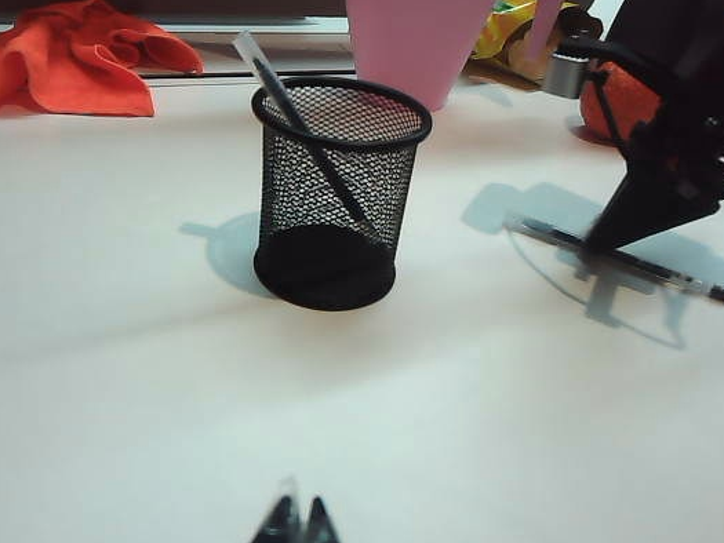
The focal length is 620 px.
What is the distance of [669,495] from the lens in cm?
26.3

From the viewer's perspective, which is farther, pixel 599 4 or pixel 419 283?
pixel 599 4

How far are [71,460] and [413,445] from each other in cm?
13.6

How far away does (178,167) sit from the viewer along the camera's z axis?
0.443 meters

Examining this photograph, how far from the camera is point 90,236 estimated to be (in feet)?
1.188

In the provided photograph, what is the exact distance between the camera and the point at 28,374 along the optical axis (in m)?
0.274

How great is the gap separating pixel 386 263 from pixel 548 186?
209 millimetres

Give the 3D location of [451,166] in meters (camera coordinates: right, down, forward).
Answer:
(0.072, -0.085, 0.502)

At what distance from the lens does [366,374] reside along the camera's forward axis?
29.9 centimetres

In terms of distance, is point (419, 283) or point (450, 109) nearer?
point (419, 283)

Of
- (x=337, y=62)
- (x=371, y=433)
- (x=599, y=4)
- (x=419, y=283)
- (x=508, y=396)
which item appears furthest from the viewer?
(x=599, y=4)

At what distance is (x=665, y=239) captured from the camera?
447 mm

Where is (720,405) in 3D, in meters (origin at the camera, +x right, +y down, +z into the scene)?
(0.177, 0.066, 0.312)

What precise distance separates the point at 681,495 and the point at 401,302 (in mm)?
159

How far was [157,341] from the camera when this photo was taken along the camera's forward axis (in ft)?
0.983

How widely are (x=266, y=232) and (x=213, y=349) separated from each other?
0.072 metres

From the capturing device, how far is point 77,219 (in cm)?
37.5

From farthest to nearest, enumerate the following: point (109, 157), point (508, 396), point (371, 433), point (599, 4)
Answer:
1. point (599, 4)
2. point (109, 157)
3. point (508, 396)
4. point (371, 433)

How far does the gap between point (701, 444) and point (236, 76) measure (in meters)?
0.500

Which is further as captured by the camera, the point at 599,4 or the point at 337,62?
the point at 599,4

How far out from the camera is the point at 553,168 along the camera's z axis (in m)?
0.521

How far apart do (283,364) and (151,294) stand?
0.085 m

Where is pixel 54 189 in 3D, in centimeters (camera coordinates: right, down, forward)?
(-19.5, -5.2, 39.9)
